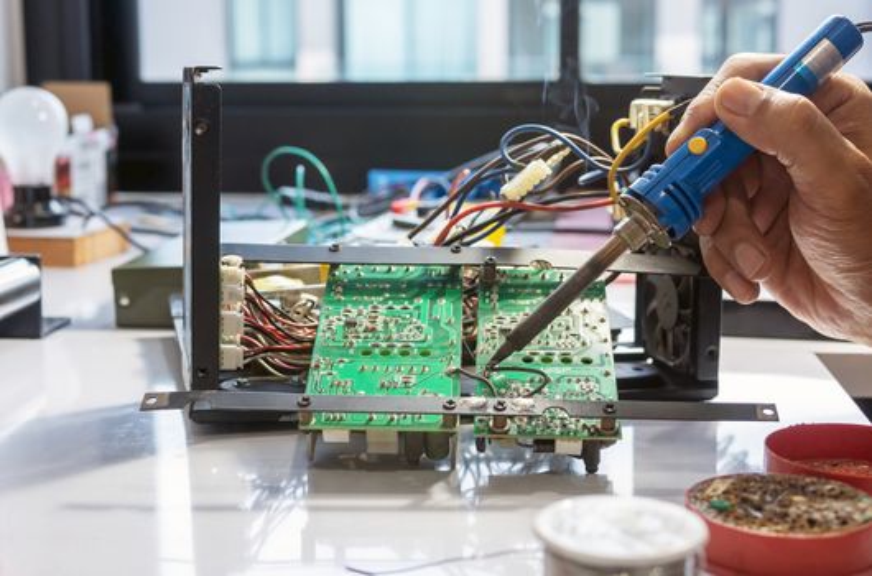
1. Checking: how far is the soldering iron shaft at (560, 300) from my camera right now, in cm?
Roughly 82.9 cm from the viewpoint.
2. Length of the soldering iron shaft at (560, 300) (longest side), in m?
Roughly 0.077 m at its longest.
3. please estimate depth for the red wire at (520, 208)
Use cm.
It's roughly 93.7 cm from the lens.
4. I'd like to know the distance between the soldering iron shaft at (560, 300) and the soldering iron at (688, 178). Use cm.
Roughly 7.4 cm in a straight line.
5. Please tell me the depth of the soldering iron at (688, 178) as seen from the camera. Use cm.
Maybe 82.6 cm.
